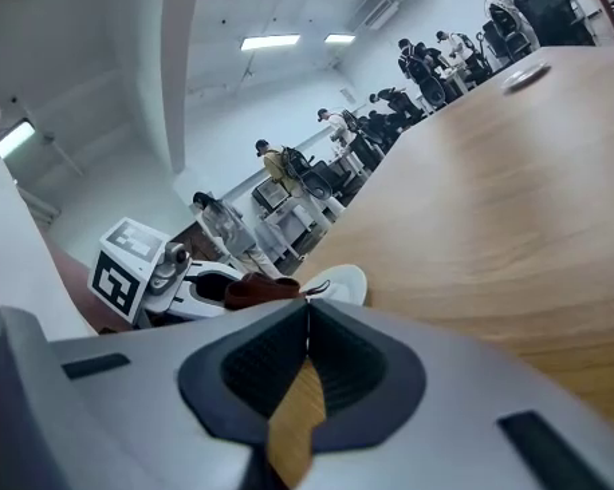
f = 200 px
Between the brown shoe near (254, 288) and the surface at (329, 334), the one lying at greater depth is the brown shoe near (254, 288).
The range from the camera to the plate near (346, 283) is 277 mm.
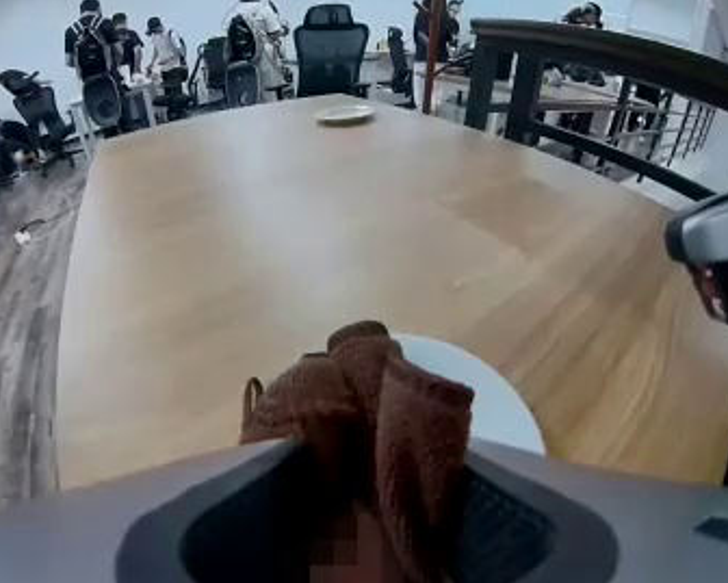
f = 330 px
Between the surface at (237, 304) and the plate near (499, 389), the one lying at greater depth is the surface at (237, 304).
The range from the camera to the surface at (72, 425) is 158 mm.
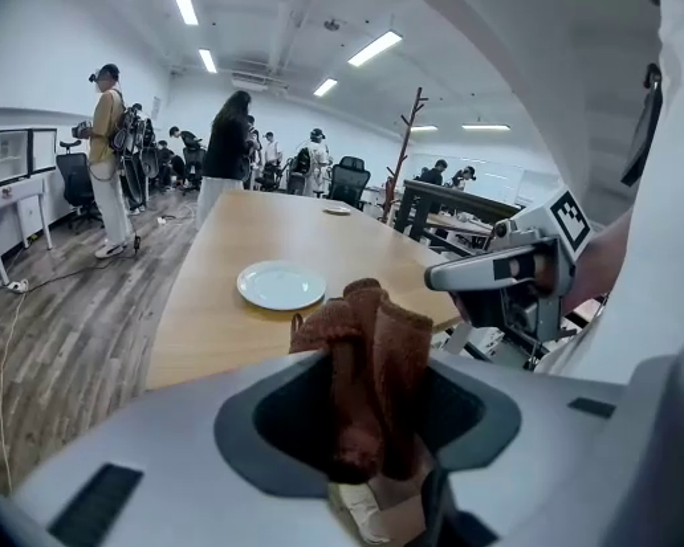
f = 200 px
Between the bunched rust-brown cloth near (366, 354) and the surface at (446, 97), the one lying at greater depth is the surface at (446, 97).
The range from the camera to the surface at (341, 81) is 3165 mm.
